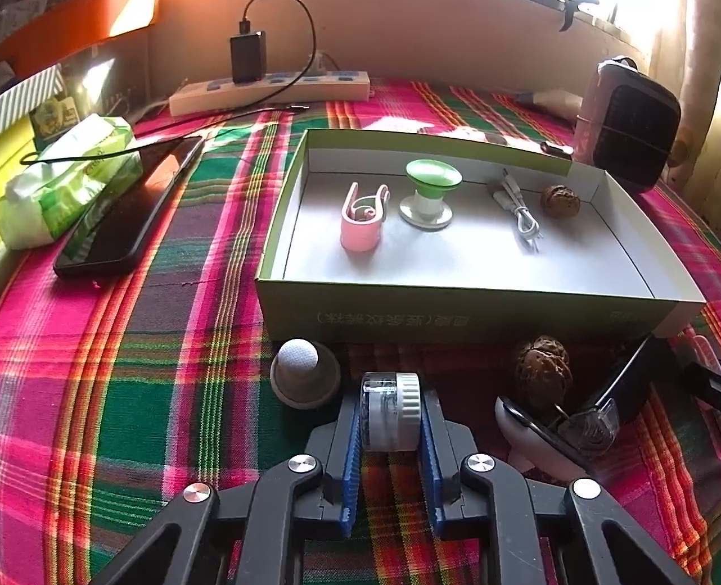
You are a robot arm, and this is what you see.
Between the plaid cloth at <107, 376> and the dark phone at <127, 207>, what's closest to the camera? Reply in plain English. It's the plaid cloth.
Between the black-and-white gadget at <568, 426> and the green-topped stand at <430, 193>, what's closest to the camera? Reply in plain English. It's the black-and-white gadget.
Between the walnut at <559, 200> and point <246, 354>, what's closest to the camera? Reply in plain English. It's point <246, 354>.
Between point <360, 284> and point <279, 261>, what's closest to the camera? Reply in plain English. It's point <360, 284>.
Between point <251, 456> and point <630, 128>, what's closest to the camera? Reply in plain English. It's point <251, 456>.
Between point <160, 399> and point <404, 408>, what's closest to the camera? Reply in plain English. It's point <404, 408>.
